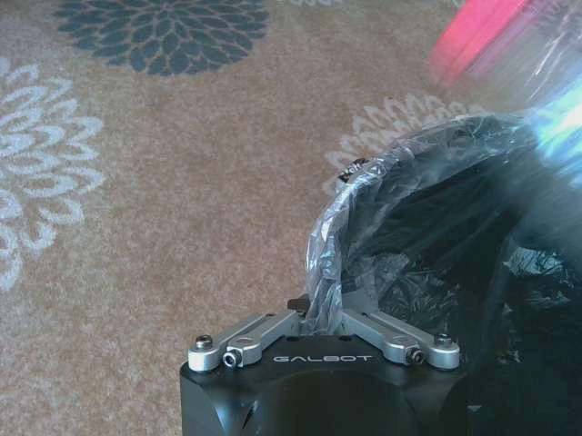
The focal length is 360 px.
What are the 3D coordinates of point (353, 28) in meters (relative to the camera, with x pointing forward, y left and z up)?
(0.731, -0.125, 0.400)

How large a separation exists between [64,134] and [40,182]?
8.1 cm

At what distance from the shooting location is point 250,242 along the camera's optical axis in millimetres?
462

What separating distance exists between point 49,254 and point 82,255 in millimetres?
36

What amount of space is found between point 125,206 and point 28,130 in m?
0.187

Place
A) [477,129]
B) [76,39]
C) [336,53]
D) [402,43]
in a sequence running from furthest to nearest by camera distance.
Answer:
[402,43] > [336,53] > [76,39] > [477,129]

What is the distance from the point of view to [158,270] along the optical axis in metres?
0.426

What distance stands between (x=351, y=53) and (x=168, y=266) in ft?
1.744

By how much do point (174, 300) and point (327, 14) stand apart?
65.6cm

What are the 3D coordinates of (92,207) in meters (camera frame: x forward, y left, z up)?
(0.451, 0.253, 0.020)

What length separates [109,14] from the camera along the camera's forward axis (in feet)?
2.081

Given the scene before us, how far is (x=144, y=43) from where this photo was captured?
612 mm

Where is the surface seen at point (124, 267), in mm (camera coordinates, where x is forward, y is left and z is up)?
(420, 198, -52)

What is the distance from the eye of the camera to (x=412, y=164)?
0.636 ft

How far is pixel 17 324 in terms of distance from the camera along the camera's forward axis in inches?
14.68

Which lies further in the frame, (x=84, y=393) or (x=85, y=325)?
(x=85, y=325)

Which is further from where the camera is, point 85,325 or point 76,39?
point 76,39

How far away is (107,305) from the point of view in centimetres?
39.7

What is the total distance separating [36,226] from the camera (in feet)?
1.401

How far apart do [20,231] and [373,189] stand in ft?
1.426

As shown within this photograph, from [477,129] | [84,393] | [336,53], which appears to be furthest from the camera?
[336,53]

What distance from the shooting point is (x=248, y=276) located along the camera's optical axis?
0.439 meters

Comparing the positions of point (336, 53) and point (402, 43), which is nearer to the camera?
point (336, 53)
